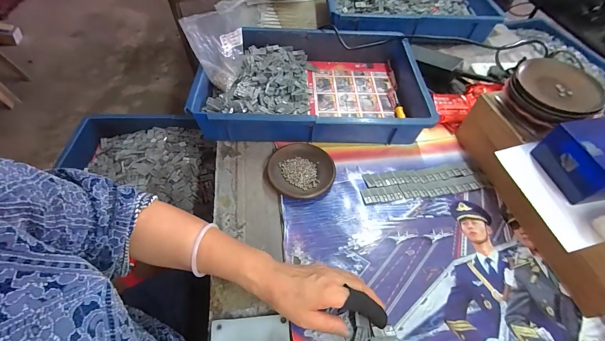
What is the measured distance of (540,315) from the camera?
376 millimetres

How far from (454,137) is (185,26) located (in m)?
0.54

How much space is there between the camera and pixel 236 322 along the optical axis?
351 mm

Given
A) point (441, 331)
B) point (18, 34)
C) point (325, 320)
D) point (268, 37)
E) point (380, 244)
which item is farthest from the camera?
point (18, 34)

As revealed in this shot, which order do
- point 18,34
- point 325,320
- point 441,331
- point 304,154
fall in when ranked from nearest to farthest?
1. point 325,320
2. point 441,331
3. point 304,154
4. point 18,34

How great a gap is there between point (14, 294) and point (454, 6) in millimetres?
1097

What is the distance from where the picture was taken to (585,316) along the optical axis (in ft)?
1.23

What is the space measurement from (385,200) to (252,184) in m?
0.23

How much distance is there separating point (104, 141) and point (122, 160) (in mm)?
126

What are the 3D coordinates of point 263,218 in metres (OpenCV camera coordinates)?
(-0.061, 0.075, 0.442)

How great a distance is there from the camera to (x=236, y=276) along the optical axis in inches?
12.94

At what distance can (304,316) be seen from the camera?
1.042 ft

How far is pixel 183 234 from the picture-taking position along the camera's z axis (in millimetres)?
338

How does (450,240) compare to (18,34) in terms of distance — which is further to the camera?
(18,34)

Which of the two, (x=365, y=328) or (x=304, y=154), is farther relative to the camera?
(x=304, y=154)

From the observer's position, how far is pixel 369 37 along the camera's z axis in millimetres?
653

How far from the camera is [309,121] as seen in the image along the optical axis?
0.47 m

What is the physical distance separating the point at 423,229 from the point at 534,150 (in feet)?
0.63

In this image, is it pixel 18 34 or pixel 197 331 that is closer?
pixel 197 331

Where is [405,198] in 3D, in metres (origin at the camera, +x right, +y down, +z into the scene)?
(0.173, 0.047, 0.474)

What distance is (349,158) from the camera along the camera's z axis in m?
0.52

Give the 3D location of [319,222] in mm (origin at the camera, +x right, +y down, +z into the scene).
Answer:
(28, 82, 443)

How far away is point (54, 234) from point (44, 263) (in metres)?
0.04
